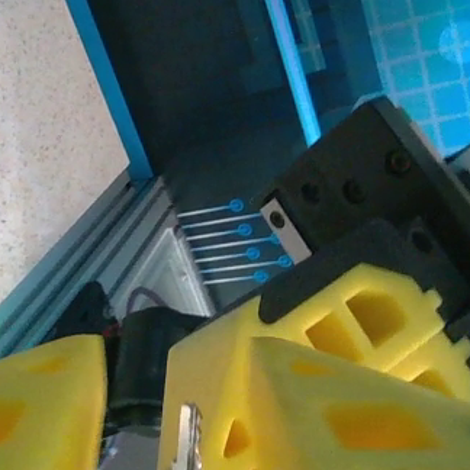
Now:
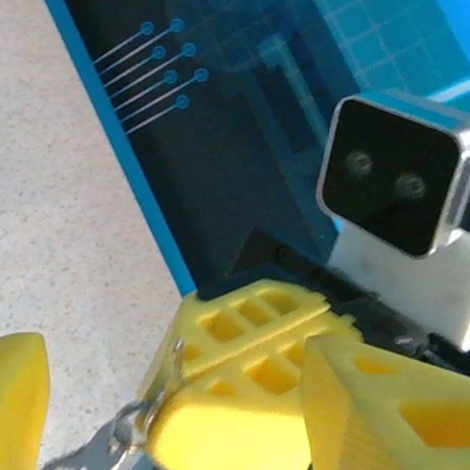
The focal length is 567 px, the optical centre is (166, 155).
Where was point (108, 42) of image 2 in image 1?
out of view
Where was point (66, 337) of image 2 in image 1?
out of view
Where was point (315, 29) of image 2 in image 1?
out of view
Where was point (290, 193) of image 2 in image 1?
out of view
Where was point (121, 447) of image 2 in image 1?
moved
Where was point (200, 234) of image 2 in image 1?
[127, 24]
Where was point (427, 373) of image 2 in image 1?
on the gripper
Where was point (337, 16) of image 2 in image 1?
out of view
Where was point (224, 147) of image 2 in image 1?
out of view
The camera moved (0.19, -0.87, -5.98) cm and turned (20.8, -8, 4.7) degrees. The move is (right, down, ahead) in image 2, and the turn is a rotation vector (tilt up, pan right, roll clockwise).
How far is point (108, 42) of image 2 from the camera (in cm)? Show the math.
In image 1: out of view, so can't triangulate
Depth by eye ~ 78.7 cm
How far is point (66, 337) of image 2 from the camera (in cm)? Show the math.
In image 1: out of view, so can't triangulate
Depth by eye ~ 51.5 cm
